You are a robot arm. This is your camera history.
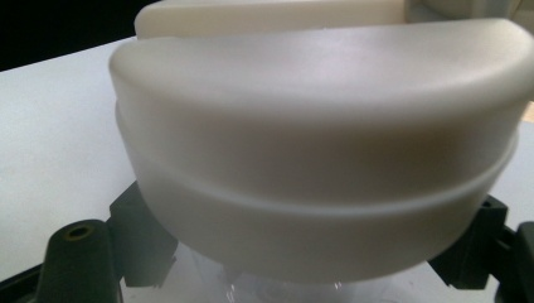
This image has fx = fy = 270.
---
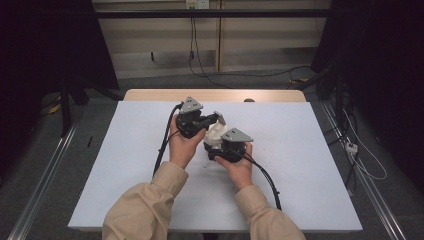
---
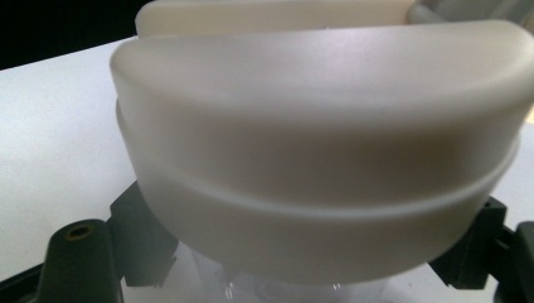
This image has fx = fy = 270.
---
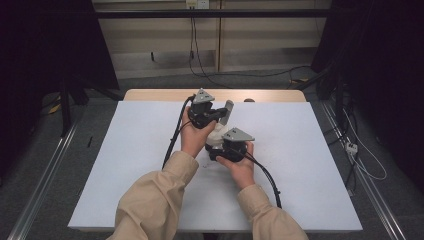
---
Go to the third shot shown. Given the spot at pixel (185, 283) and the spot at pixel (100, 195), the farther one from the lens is the spot at pixel (100, 195).
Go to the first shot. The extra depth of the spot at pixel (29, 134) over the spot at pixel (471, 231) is 15.2 cm.
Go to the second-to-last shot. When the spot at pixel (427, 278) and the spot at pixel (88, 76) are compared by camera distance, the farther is the spot at pixel (88, 76).
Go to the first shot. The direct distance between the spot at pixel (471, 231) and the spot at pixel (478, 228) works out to 0.2 cm.
